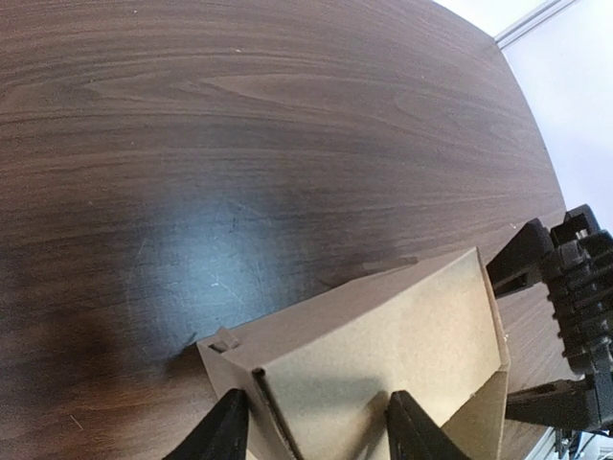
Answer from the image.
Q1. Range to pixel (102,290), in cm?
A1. 14.1

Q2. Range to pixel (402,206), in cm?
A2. 25.6

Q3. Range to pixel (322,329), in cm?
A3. 9.4

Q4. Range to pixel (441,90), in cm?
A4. 34.1

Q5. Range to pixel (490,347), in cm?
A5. 12.3

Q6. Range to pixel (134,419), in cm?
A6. 13.2

